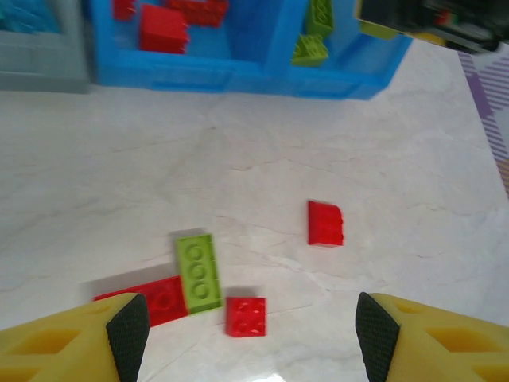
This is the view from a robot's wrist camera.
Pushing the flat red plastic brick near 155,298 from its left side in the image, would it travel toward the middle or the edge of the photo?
the middle

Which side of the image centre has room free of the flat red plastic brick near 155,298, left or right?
right

